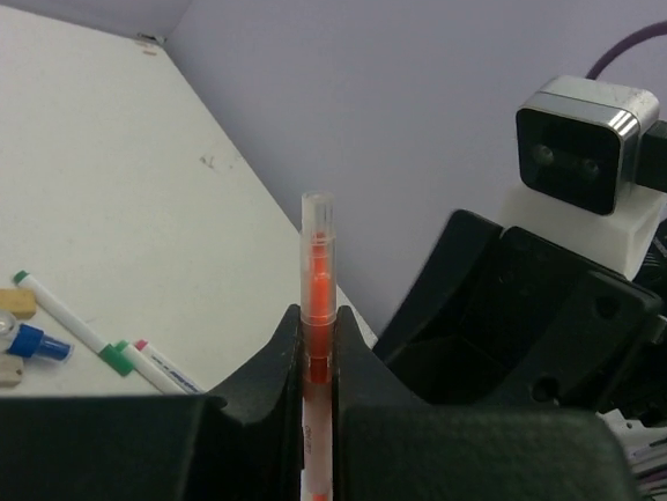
Question: What's the distance between the spot at (x=349, y=248) and the green-tipped marker at (x=72, y=324) in mm? Reply in plain English.
Answer: 467 mm

Question: Check which of the green-tipped marker at (x=72, y=324) and the spot at (x=450, y=350) is farther from the camera. Reply in plain English.
Answer: Looks like the green-tipped marker at (x=72, y=324).

Question: Which one is farther, camera-wise: the spot at (x=258, y=282) or the spot at (x=54, y=277)? Reply in plain English.
Answer: I'd go with the spot at (x=258, y=282).

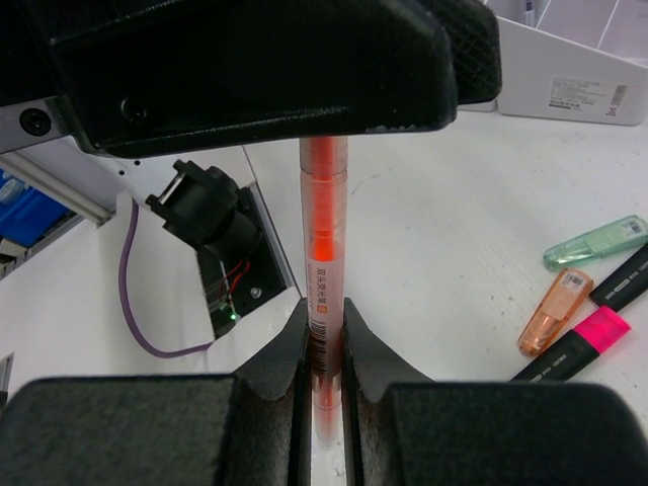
Question: What's the distance between the pink highlighter at (x=597, y=329) and the orange cap at (x=555, y=310) in mm? Reply in plain English.
Answer: 33 mm

Question: Which one is farther, camera-wise: the spot at (x=493, y=80) or the orange cap at (x=555, y=310)? Reply in plain English.
Answer: I'd go with the orange cap at (x=555, y=310).

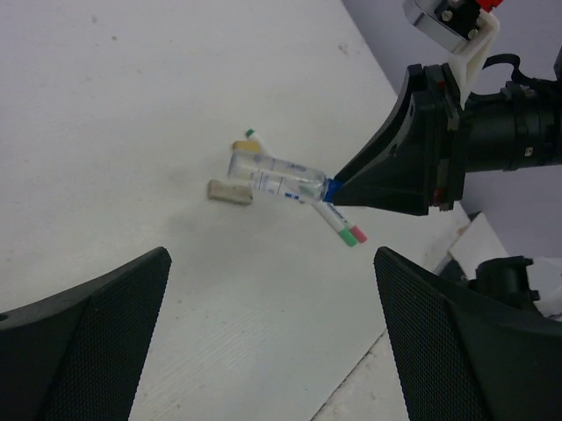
Question: What's the distance between the spot at (x=339, y=227) and the bottle at (x=281, y=180) in mm? Reply in plain English.
Answer: 215 mm

Question: Which one is farther, camera-wise: the spot at (x=198, y=203) or the bottle at (x=281, y=180)? Reply in plain English.
Answer: I'd go with the spot at (x=198, y=203).

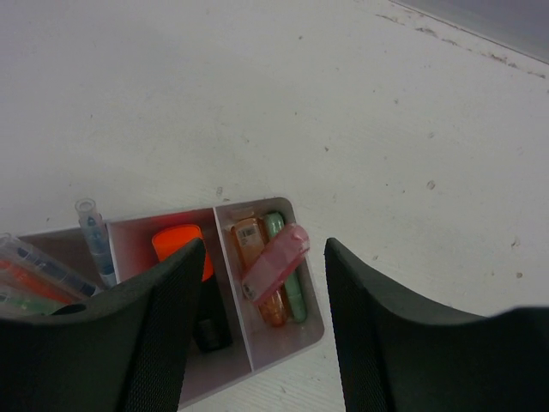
Question: What's the distance between the spot at (x=299, y=72) and the white container at (x=287, y=339) in mm? Reply in plain English.
Answer: 228 mm

Question: Which one is farther, camera-wise: the spot at (x=501, y=76) or the white container at (x=287, y=339)? Reply in plain English.
Answer: I'd go with the spot at (x=501, y=76).

